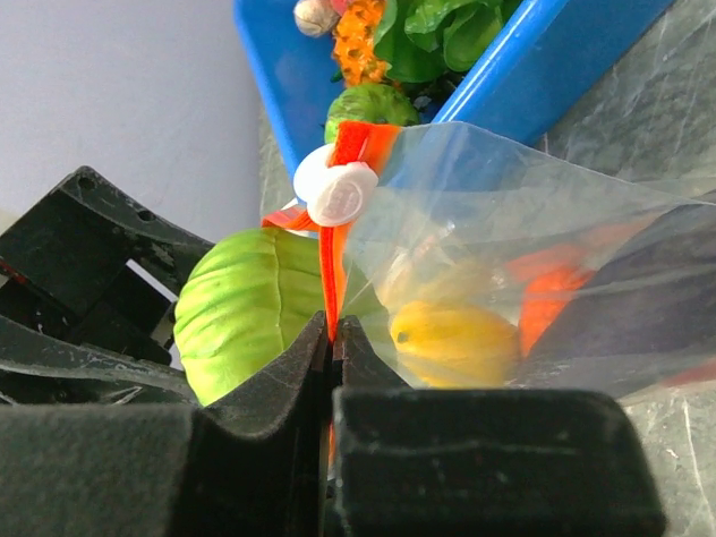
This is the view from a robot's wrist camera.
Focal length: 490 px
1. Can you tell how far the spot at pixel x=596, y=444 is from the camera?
about 0.033 m
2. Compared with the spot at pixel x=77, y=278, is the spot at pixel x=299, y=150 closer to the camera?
no
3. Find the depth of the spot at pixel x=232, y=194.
about 0.775 m
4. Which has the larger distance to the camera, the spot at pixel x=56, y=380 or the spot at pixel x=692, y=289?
the spot at pixel x=692, y=289
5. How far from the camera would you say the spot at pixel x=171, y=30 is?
about 0.744 m
